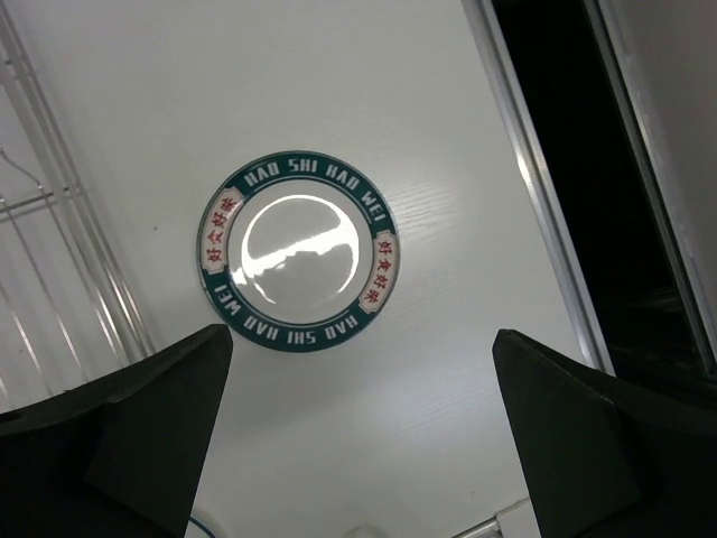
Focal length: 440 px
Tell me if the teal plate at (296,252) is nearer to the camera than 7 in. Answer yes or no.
No

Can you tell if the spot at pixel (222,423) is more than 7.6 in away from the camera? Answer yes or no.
Yes

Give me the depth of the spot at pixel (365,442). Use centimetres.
~42 cm

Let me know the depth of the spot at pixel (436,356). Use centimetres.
~43 cm

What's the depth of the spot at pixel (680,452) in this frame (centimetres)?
~6 cm

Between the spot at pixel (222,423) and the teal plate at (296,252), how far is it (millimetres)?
~169 mm

